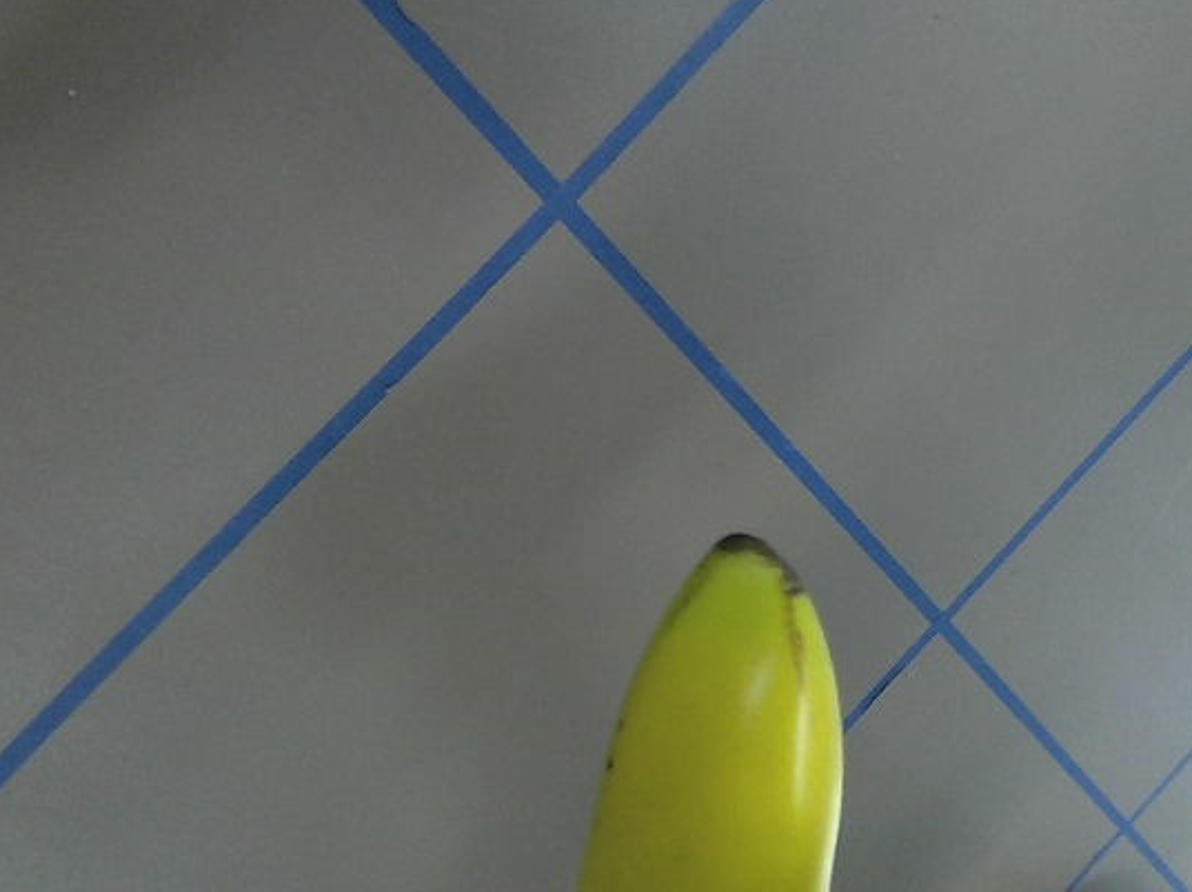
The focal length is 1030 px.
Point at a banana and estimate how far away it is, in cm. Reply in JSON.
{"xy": [724, 669], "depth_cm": 19.0}
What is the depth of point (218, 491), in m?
0.404
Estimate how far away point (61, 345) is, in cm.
35.8
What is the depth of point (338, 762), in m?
0.477
